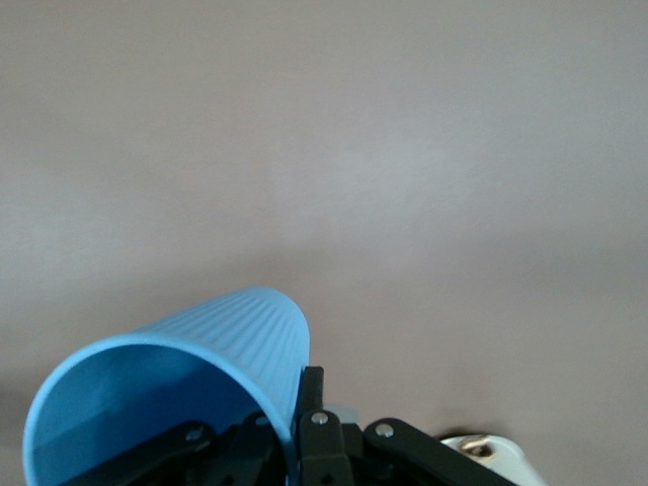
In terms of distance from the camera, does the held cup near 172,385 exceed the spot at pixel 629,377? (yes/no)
no
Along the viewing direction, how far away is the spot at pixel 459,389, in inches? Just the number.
18.2
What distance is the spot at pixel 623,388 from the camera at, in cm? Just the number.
46.1
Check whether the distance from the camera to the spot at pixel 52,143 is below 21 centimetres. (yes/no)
no
